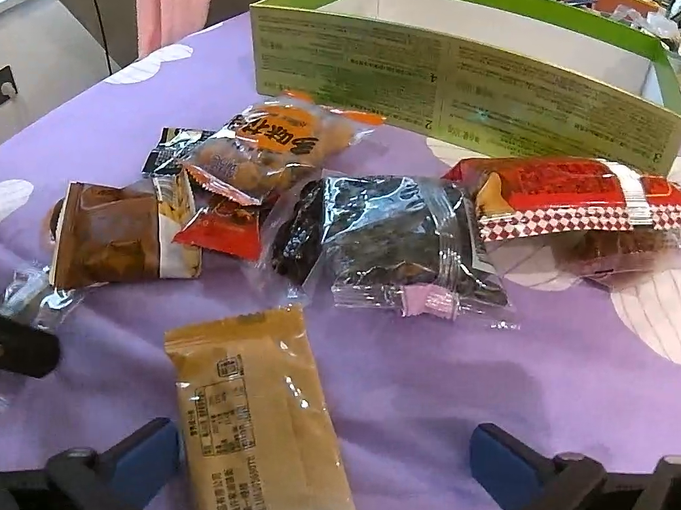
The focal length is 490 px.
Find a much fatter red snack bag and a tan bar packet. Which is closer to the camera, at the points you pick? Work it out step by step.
Much fatter red snack bag: at (522, 198), depth ≈ 15.7 cm
Tan bar packet: at (268, 478), depth ≈ 13.5 cm
Compare the depths: 13.5 < 15.7
Closer to the camera: tan bar packet
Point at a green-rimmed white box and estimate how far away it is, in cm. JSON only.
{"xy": [486, 68], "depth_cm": 23.1}
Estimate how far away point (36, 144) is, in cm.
29.5
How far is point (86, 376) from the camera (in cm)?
16.9
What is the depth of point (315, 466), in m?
0.14
